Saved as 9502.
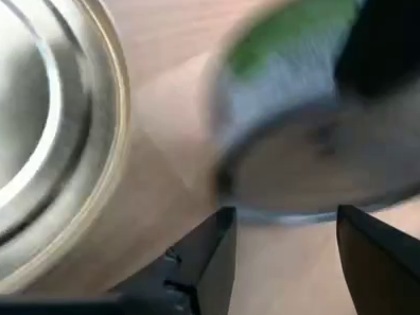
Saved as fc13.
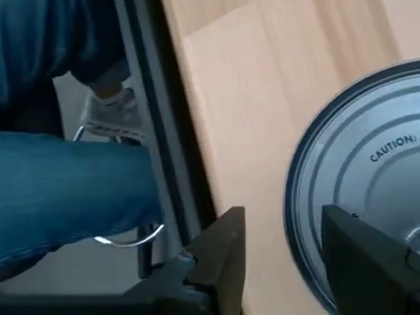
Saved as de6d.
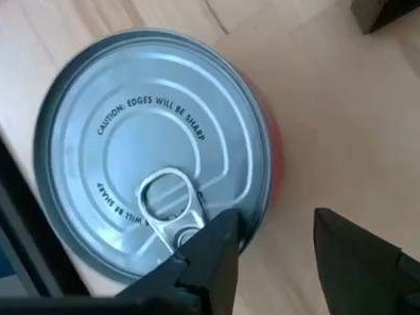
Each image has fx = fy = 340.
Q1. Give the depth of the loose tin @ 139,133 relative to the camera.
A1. about 11 cm

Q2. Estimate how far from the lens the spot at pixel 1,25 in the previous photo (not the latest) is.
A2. about 50 cm

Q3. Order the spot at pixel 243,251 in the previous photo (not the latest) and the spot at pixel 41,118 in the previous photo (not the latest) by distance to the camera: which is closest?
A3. the spot at pixel 243,251 in the previous photo (not the latest)

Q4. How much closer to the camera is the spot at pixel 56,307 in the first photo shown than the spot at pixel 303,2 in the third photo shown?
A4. 9 cm

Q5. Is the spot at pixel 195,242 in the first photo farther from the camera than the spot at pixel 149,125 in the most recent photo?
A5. no

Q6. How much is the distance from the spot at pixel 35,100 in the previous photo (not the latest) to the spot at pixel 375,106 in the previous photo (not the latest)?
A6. about 58 cm

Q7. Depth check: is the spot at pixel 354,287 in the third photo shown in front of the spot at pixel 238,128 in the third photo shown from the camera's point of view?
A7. yes

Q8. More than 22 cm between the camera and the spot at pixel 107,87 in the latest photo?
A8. no

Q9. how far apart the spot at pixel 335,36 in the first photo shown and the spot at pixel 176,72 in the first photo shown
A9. about 8 cm

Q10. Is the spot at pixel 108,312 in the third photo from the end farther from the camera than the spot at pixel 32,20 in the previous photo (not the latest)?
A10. no

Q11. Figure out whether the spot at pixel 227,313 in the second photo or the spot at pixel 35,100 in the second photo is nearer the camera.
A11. the spot at pixel 227,313 in the second photo

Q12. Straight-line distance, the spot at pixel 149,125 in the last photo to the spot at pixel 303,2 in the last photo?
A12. about 8 cm

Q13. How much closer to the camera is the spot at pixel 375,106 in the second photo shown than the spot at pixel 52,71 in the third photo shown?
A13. 7 cm

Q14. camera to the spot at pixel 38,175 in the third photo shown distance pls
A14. about 12 cm

